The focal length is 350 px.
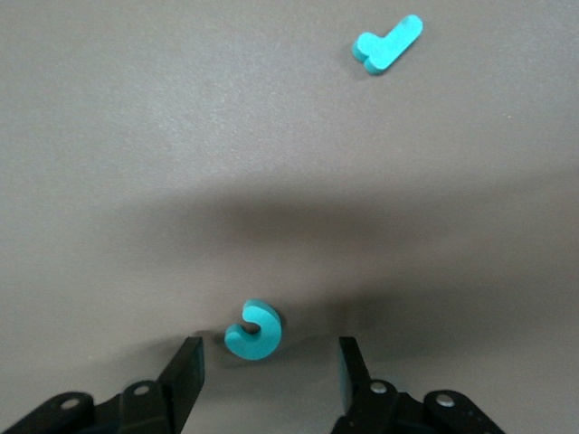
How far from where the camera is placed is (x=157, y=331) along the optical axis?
15.7 centimetres

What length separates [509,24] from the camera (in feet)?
0.478

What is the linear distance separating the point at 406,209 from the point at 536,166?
62mm

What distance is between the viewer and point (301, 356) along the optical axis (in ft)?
0.536

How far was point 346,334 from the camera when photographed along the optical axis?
0.163m

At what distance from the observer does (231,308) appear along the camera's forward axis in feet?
0.517

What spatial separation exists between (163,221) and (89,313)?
5.4 cm

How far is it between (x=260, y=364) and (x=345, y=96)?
4.96 inches

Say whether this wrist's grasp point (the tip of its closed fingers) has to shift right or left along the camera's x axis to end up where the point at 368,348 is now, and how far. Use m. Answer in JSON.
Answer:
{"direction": "right", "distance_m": 0.046}

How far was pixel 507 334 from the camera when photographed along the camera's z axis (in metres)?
0.167

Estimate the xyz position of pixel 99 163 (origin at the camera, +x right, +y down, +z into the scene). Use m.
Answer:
(-0.080, -0.024, 0.145)

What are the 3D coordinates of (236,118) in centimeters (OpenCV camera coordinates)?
(-2.3, -4.2, 14.5)

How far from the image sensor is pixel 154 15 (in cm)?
13.8

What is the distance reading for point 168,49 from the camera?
140mm

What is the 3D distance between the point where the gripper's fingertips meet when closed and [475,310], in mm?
99

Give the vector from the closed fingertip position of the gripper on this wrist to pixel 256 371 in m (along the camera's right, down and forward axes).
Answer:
(-0.006, 0.008, -0.001)

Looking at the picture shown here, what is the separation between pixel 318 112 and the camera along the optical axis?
5.78 inches

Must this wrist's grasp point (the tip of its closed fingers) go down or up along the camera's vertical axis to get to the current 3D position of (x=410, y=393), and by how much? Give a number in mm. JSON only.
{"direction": "down", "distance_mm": 22}

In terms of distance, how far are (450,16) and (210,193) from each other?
0.125 m

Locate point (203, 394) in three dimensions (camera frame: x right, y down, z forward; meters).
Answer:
(-0.042, 0.082, 0.163)

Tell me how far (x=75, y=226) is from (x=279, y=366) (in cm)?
11.0

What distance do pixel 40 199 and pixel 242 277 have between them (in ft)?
0.299
